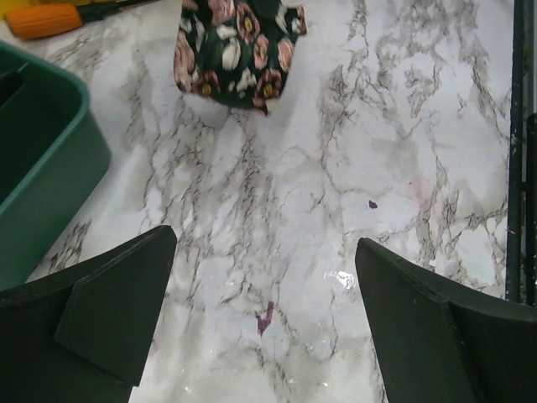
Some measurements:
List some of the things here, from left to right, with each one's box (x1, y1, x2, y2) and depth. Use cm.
green plastic bin: [0, 41, 111, 290]; 21.1 cm
orange handled screwdriver: [5, 0, 153, 40]; 32.2 cm
floral fabric pouch: [174, 0, 306, 115]; 19.8 cm

